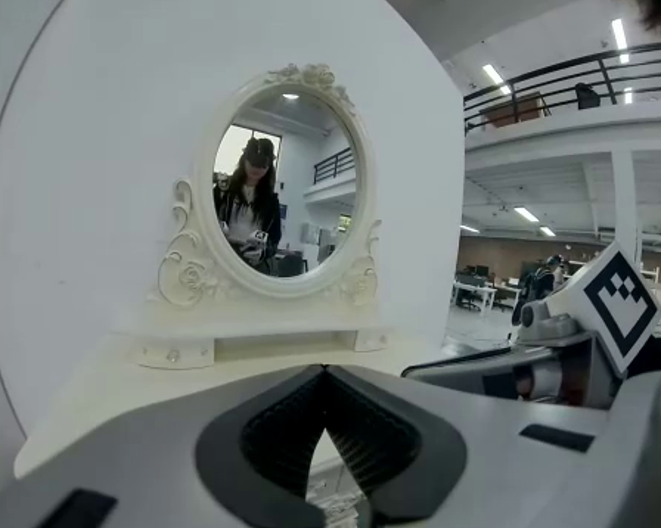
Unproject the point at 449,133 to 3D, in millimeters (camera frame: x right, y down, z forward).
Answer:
(601, -653, 935)

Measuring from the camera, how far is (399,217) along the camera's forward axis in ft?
2.610

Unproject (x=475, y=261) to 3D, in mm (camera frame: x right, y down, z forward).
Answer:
(3750, -31, 5143)

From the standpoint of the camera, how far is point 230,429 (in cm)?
5.4

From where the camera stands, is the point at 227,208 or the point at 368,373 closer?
the point at 368,373

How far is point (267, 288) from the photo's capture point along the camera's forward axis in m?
0.576

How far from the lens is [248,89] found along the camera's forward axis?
0.463 m

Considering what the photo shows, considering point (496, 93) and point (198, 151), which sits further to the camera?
point (496, 93)

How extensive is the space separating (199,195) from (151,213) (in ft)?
0.497

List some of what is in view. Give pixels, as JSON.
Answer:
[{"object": "oval mirror", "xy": [284, 201]}]

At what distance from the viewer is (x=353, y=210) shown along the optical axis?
72.7 centimetres

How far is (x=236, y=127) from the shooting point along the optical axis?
49.9cm

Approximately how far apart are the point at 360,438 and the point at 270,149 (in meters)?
0.654

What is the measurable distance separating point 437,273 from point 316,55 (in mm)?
1006

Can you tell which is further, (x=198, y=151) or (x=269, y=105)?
(x=269, y=105)

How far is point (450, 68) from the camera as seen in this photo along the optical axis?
340.9 cm

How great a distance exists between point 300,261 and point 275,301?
0.142m

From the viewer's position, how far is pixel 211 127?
44.5 centimetres
